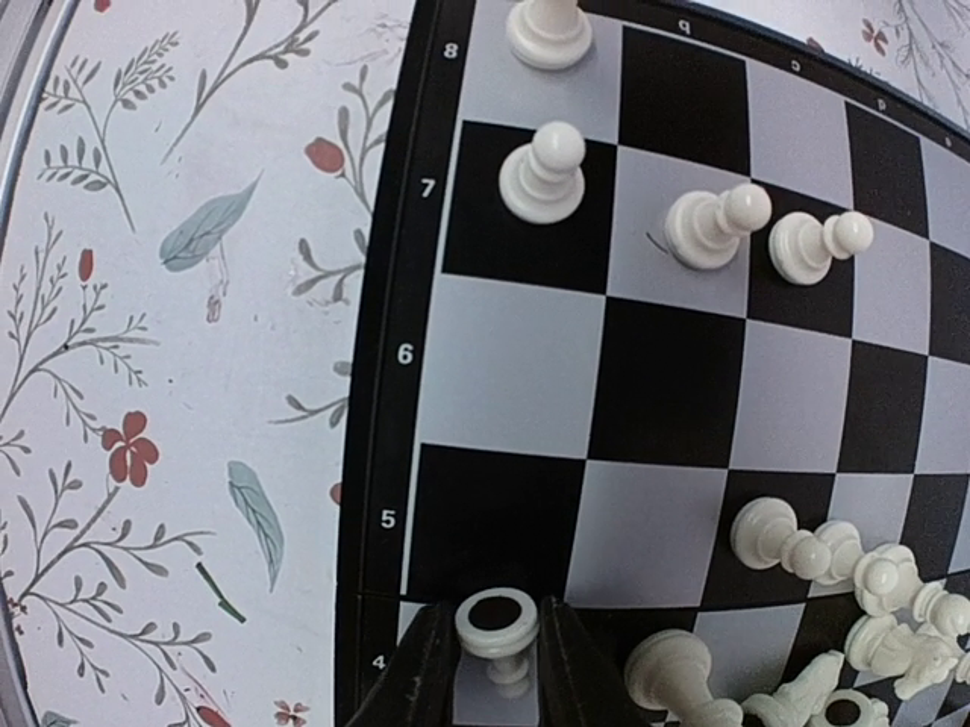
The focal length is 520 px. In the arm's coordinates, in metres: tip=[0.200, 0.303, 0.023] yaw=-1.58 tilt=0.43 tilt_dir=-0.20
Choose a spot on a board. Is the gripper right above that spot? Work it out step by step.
Board: at (573, 402)
Going straight down, the gripper lands at: (494, 623)
Error right in the image ≈ 0.016 m
Error up in the image ≈ 0.044 m
Image right, in the arm's axes = (cos(yaw), sin(yaw)) = (cos(-1.58), sin(-1.58)) = (-0.009, -1.000)
Image up, in the arm's axes = (-sin(yaw), cos(yaw)) = (1.000, -0.009)
Move = error right * image right + error up * image up = 0.016 * (-0.009, -1.000) + 0.044 * (1.000, -0.009) = (0.044, -0.016) m
Target = tip + move = (0.200, 0.303) + (0.044, -0.016) = (0.244, 0.287) m
Distance to move = sqrt(0.044^2 + (-0.016)^2) = 0.047 m
Lined up (within 0.02 m)? 0.047 >= 0.02, so no
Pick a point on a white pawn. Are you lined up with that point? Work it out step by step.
White pawn: at (540, 177)
Going straight down, the gripper lands at: (494, 623)
Error right in the image ≈ 0.008 m
Error up in the image ≈ 0.082 m
Image right, in the arm's axes = (cos(yaw), sin(yaw)) = (cos(-1.58), sin(-1.58)) = (-0.009, -1.000)
Image up, in the arm's axes = (-sin(yaw), cos(yaw)) = (1.000, -0.009)
Move = error right * image right + error up * image up = 0.008 * (-0.009, -1.000) + 0.082 * (1.000, -0.009) = (0.082, -0.009) m
Target = tip + move = (0.200, 0.303) + (0.082, -0.009) = (0.282, 0.294) m
Distance to move = sqrt(0.082^2 + (-0.009)^2) = 0.082 m
Lined up (within 0.02 m)? 0.082 >= 0.02, so no
